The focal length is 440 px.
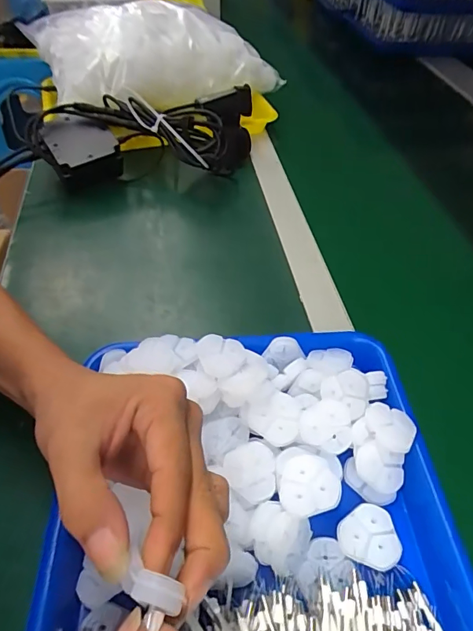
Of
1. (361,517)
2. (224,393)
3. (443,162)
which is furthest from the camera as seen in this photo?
(443,162)

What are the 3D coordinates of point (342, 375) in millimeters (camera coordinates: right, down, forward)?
(77, 44, 320)

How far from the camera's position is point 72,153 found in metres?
0.535

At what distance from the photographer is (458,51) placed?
0.914 m

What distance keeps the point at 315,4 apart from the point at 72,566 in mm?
1538

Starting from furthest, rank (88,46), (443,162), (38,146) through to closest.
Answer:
(443,162) → (88,46) → (38,146)

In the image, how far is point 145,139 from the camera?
632mm

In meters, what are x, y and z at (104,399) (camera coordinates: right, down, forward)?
(-0.066, 0.042, 0.221)

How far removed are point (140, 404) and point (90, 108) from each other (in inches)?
18.52

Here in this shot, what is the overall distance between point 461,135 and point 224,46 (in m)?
0.623

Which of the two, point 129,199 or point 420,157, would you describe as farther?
point 420,157

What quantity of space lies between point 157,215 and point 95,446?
39.9 cm

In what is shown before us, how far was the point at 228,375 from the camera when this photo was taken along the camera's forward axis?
32.2 cm

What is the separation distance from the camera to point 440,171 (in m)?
1.170

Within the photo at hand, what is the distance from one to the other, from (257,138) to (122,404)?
1.872 feet

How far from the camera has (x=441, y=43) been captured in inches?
35.04

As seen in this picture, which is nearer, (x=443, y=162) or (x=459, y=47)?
(x=459, y=47)

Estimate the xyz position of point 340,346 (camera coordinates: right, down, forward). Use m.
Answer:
(0.088, 0.026, 0.375)

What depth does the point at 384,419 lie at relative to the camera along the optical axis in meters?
0.305

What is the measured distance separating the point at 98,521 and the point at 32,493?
17.1cm

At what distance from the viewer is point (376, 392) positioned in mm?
336

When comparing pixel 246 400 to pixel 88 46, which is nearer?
pixel 246 400

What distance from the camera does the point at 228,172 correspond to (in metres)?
0.600
